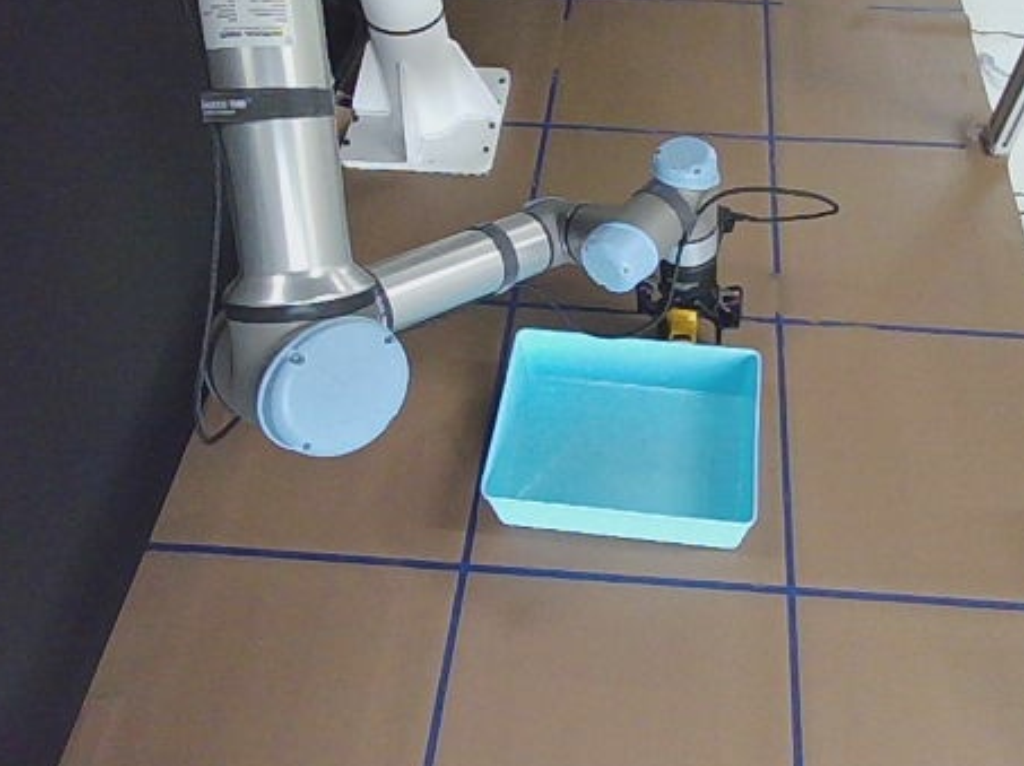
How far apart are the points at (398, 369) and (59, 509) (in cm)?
63.4
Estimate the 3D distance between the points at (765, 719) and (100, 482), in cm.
89.1
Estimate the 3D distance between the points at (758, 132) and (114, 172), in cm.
98.7
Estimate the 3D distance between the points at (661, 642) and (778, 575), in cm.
16.6
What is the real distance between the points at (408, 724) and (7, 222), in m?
0.683
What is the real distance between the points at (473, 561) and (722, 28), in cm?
114.1
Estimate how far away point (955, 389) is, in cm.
116.9
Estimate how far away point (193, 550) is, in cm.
103.5
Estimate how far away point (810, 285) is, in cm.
127.4
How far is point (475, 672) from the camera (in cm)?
95.4
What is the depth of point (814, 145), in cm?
145.6
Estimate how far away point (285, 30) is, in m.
0.596
